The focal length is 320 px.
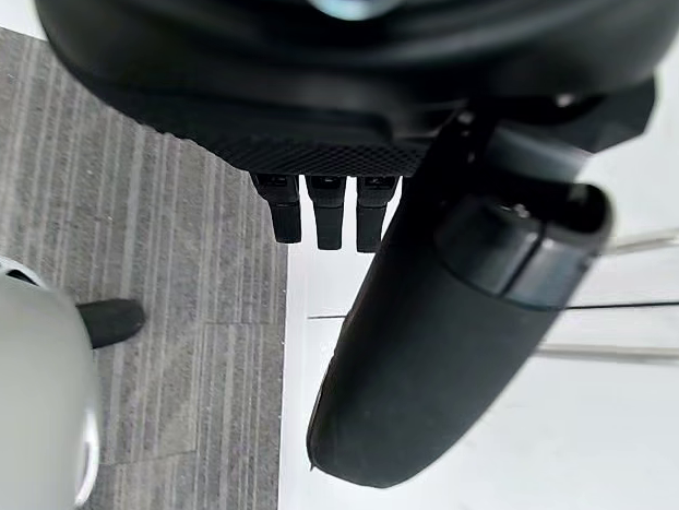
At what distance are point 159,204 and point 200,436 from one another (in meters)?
0.394

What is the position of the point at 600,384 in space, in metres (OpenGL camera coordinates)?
(0.167, -0.083, -0.197)

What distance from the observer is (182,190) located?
0.591 meters

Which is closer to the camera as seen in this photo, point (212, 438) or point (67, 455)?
point (67, 455)

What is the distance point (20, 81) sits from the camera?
19.63 inches

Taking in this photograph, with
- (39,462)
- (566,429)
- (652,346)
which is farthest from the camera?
(566,429)

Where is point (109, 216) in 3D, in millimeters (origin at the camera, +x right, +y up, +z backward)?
(-363, 60, -528)

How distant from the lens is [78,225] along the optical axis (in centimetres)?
50.6

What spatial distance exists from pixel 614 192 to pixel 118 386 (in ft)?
2.071

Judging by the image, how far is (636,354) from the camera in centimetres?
18.3

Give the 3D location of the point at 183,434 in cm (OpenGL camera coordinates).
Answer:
(-25.2, -29.0, -52.1)

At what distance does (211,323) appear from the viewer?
22.55 inches

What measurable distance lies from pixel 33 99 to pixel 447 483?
0.746 meters

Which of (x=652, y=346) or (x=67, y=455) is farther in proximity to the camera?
(x=652, y=346)

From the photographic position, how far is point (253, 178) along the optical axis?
0.112m

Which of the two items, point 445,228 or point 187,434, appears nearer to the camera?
point 445,228

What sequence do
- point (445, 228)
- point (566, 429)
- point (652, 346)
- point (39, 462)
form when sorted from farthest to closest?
point (566, 429)
point (652, 346)
point (39, 462)
point (445, 228)

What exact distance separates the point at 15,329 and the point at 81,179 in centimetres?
46.4

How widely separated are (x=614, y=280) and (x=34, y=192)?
0.690 meters

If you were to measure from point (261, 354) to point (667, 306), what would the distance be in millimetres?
567

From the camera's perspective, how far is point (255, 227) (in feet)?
2.118

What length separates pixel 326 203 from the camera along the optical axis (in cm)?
13.6

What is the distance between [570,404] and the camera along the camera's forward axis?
8.25 inches
